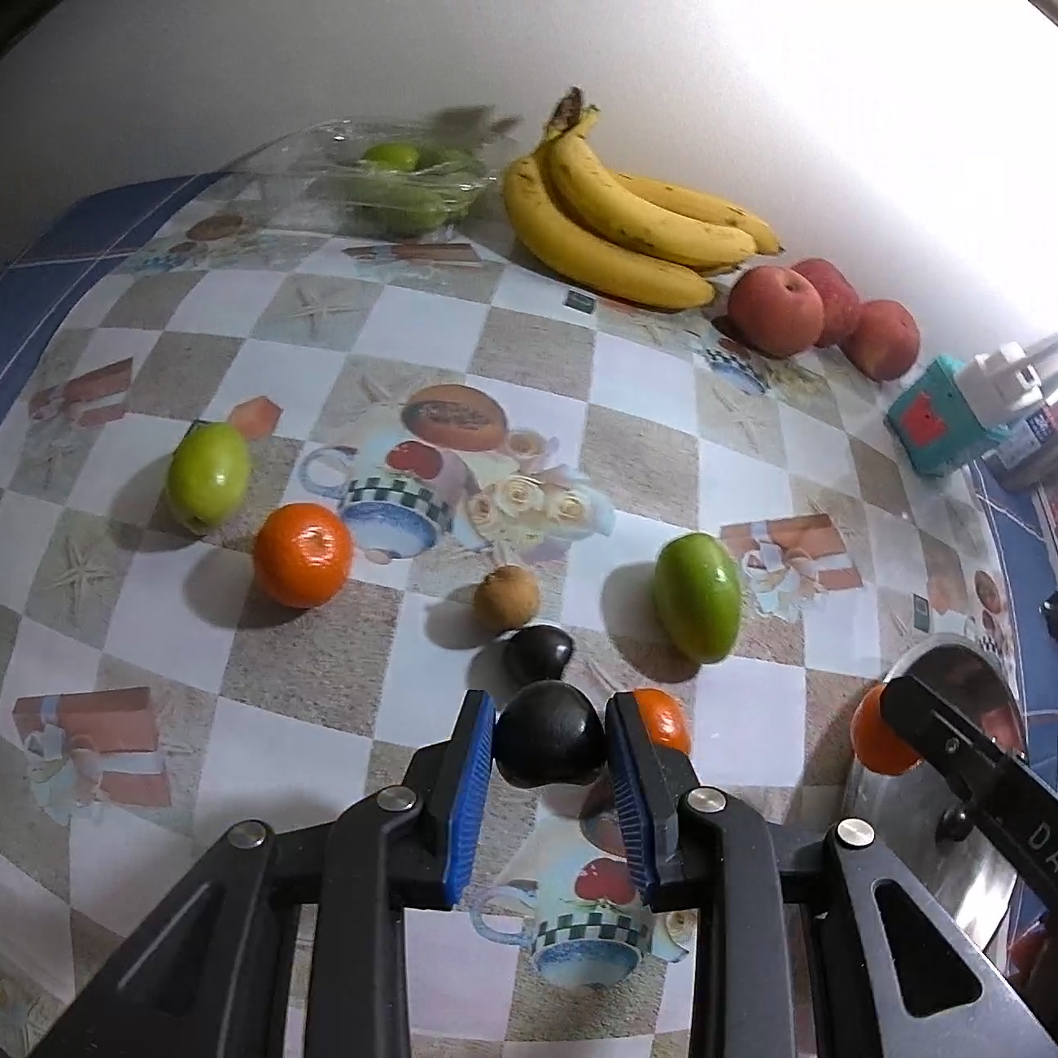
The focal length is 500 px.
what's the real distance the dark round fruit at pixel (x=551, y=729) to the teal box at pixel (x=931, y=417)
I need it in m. 0.405 m
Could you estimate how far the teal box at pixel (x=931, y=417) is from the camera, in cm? 30.4 cm
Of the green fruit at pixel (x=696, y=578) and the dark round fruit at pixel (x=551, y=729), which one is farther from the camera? the green fruit
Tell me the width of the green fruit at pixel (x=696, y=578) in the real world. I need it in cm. 3.8 cm
